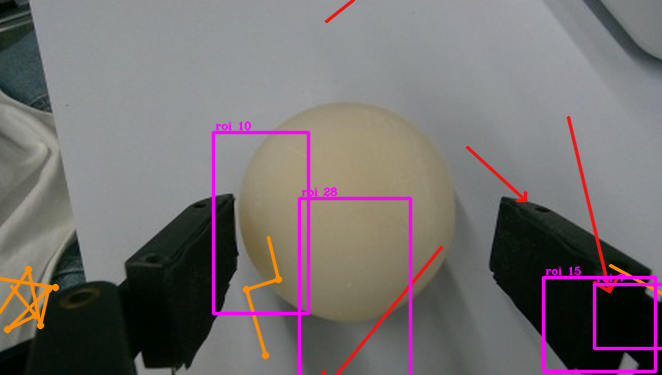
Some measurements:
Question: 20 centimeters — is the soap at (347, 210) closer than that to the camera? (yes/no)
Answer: yes

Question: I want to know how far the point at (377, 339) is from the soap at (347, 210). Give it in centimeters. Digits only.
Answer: 5.1

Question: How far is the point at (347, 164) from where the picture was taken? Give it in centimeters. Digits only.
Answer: 10.3

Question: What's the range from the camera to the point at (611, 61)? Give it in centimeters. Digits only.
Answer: 14.4

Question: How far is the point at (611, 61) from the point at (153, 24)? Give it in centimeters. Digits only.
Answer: 20.7

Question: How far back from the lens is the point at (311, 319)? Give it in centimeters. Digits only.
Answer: 12.1

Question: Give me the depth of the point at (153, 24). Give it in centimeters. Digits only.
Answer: 16.2

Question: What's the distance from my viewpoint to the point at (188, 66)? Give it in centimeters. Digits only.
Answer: 15.4

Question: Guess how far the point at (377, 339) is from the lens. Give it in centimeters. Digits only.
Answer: 11.8

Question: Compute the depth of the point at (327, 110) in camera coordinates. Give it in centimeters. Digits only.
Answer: 11.4

